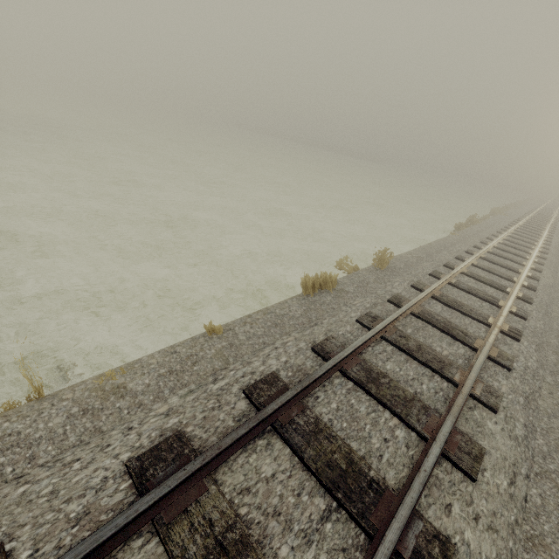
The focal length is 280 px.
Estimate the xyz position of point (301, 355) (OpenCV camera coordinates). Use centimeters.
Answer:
(35, 120, 442)

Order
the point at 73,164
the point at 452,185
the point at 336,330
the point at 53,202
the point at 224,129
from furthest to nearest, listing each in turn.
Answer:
the point at 224,129 → the point at 452,185 → the point at 73,164 → the point at 53,202 → the point at 336,330

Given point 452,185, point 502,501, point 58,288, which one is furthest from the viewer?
point 452,185

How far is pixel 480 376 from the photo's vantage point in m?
4.83

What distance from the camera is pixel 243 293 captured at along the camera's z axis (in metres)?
7.91

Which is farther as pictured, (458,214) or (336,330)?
(458,214)

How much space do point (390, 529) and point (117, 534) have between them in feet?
7.45

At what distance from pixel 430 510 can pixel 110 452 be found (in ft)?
10.8

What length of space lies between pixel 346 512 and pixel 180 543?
151 centimetres

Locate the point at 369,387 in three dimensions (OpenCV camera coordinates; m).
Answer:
(1.30, 1.56, 4.04)

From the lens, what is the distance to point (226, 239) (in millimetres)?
10906

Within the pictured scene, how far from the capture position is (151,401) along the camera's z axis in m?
3.44

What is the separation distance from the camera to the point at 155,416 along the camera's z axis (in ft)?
10.5

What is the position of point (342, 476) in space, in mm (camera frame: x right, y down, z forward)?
(662, 2060, 2924)

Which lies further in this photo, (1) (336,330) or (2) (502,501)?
(1) (336,330)

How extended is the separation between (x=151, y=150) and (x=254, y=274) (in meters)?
18.9

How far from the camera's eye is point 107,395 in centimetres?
339

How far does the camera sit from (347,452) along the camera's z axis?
3158 millimetres

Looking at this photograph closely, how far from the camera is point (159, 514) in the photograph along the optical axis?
2.37 meters

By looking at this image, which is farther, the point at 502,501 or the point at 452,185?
the point at 452,185
